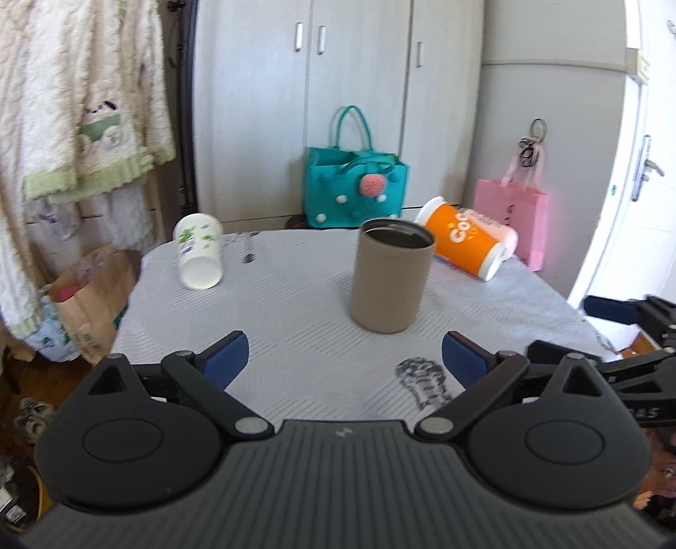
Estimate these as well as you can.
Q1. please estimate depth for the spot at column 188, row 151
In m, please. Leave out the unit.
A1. 0.867

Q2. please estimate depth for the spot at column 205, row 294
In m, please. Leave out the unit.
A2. 0.352

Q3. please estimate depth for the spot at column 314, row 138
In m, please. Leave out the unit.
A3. 0.954

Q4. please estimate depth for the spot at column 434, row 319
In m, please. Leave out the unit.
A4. 0.346

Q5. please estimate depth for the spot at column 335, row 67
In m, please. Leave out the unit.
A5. 0.856

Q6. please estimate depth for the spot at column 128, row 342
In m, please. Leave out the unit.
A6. 0.258

